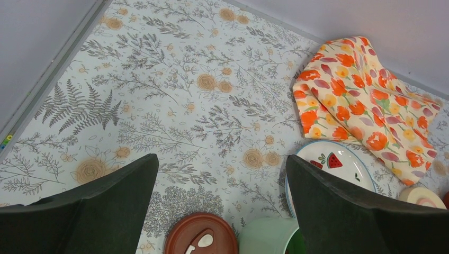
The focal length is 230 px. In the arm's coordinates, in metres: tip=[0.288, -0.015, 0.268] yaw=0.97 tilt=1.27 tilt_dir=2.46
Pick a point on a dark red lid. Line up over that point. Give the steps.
Dark red lid: at (200, 224)
Going straight down, the gripper lands at: (184, 196)
Offset right in the picture: about 0.026 m
Offset up in the picture: about -0.044 m
Picture right, in the arm's axes = (cos(yaw), sin(yaw)) = (cos(0.97), sin(0.97)) = (0.565, 0.825)
Picture up, in the arm's axes = (-sin(yaw), cos(yaw)) = (-0.825, 0.565)
Move = offset right * picture right + offset up * picture up = 0.026 * (0.565, 0.825) + (-0.044) * (-0.825, 0.565) = (0.051, -0.003) m
Goal = tip + move = (0.288, -0.015) + (0.051, -0.003) = (0.339, -0.018) m
Distance to move = sqrt(0.051^2 + (-0.003)^2) = 0.051 m
Lined up before the move (within 0.02 m)? 0.051 >= 0.02, so no
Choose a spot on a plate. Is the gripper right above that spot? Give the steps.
Plate: at (337, 161)
Going straight down, the gripper lands at: (184, 196)
Offset right in the picture: about 0.314 m
Offset up in the picture: about 0.078 m
Picture right, in the arm's axes = (cos(yaw), sin(yaw)) = (cos(0.97), sin(0.97)) = (0.565, 0.825)
Picture up, in the arm's axes = (-sin(yaw), cos(yaw)) = (-0.825, 0.565)
Move = offset right * picture right + offset up * picture up = 0.314 * (0.565, 0.825) + 0.078 * (-0.825, 0.565) = (0.113, 0.303) m
Goal = tip + move = (0.288, -0.015) + (0.113, 0.303) = (0.401, 0.288) m
Distance to move = sqrt(0.113^2 + 0.303^2) = 0.323 m
Lined up (within 0.02 m)? 0.323 >= 0.02, so no
